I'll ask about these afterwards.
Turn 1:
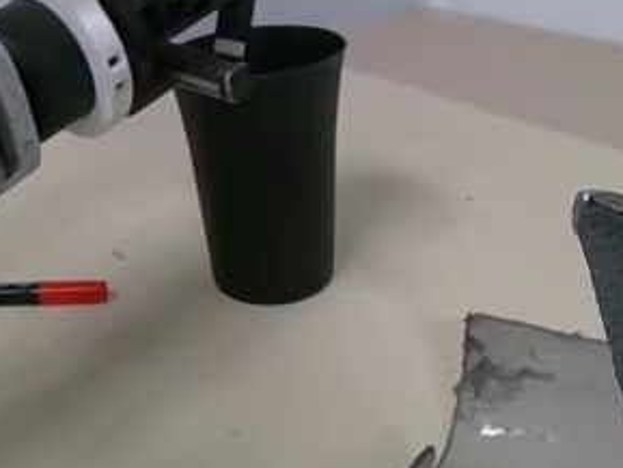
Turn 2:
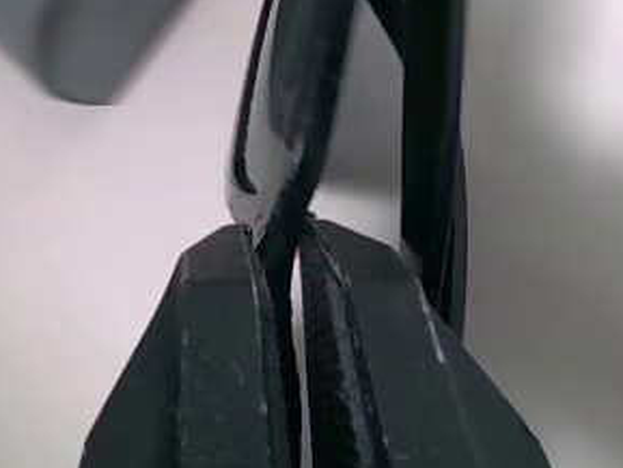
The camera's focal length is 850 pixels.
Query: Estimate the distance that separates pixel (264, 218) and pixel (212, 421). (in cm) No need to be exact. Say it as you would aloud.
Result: four centimetres
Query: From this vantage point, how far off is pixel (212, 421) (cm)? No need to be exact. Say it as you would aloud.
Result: six centimetres
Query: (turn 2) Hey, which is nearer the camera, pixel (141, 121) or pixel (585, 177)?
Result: pixel (585, 177)
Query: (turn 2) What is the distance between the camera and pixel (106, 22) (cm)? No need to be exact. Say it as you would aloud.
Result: seventeen centimetres
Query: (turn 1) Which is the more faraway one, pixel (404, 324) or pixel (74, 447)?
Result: pixel (404, 324)
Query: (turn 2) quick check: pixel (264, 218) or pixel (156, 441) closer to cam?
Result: pixel (156, 441)
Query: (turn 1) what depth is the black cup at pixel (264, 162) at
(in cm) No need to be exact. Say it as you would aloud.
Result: thirty-six centimetres
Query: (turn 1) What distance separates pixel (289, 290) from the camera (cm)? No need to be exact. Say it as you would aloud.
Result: forty centimetres
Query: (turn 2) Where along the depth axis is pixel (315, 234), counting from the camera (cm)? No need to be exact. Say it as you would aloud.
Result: nine centimetres
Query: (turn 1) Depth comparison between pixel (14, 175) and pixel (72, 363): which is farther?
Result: pixel (72, 363)
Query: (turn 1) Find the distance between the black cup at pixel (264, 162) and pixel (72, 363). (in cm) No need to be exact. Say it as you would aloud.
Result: twelve centimetres
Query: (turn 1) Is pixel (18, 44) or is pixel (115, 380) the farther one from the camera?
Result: pixel (115, 380)
